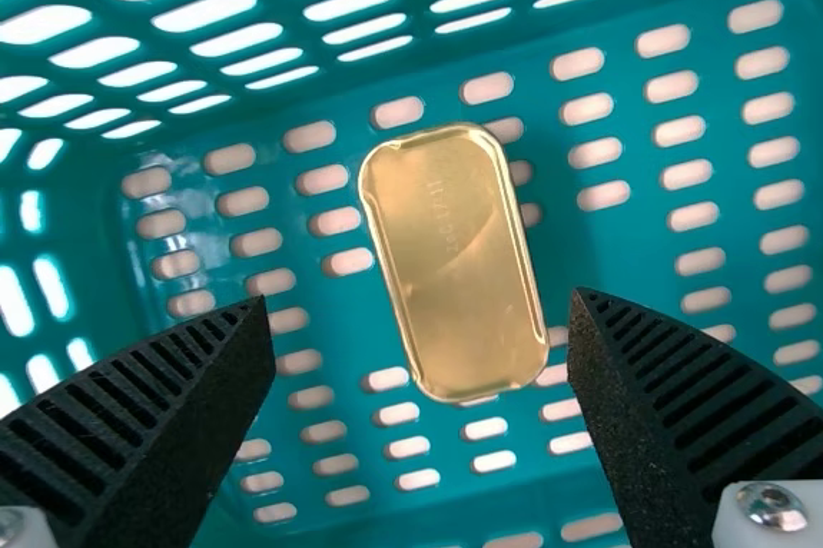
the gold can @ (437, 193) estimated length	4 inches
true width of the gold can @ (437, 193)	2 inches
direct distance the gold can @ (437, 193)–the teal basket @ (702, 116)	5 inches
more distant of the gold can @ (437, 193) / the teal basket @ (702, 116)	the teal basket
